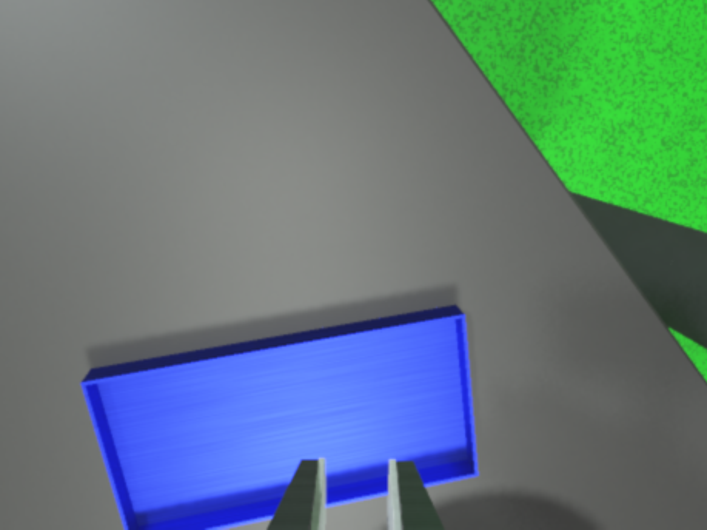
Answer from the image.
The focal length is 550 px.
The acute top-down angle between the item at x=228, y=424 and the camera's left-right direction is 8 deg.
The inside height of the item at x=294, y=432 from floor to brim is 12 millimeters.
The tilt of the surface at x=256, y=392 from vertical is 90 deg.
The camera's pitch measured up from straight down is 18 deg.
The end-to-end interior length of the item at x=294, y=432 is 170 millimeters.
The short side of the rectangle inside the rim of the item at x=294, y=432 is 86 millimeters.
